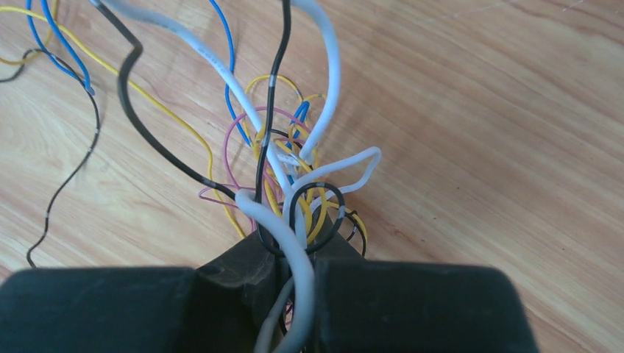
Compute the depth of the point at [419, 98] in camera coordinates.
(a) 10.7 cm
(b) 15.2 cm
(b) 15.2 cm
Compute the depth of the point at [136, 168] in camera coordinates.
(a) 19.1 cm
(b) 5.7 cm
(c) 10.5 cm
(a) 19.1 cm
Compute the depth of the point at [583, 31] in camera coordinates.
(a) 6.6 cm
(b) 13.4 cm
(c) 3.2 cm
(b) 13.4 cm
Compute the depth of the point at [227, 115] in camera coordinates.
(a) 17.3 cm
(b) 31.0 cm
(a) 17.3 cm
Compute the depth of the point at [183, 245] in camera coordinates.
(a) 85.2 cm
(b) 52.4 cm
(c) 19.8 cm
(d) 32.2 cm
(c) 19.8 cm
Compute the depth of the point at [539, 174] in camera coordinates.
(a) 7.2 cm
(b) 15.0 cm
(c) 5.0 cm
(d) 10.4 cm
(b) 15.0 cm
